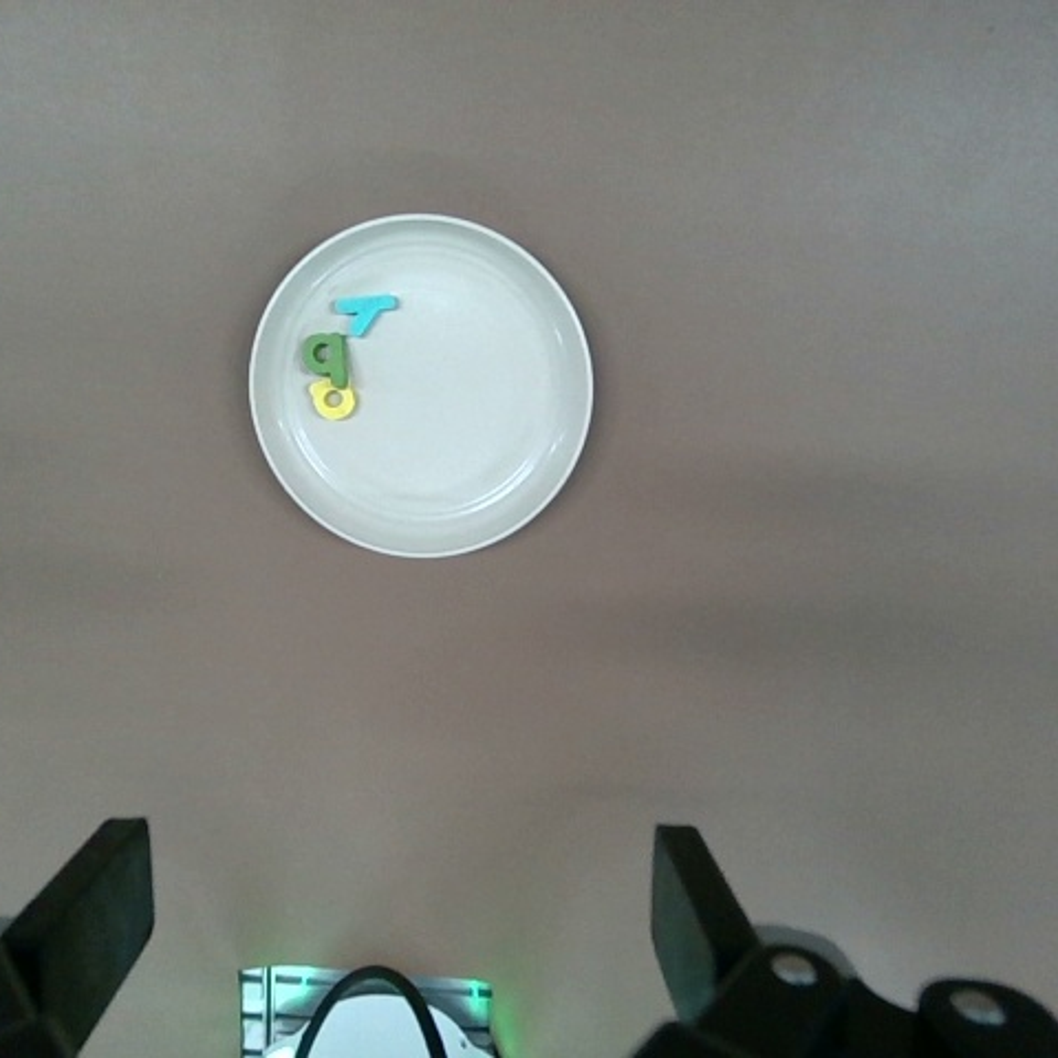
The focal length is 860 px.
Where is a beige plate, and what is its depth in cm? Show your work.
Location: (483, 422)
Opposite edges: (250, 386), (594, 386)
Span in the image = 594 - 250 = 344 px
Real span ≈ 19.9 cm
Distance = focal length * real span / span in the image = 860 * 19.9 / 344 = 49.8 cm
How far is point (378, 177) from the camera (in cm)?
47.6
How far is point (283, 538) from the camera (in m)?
0.546
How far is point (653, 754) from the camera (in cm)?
59.4
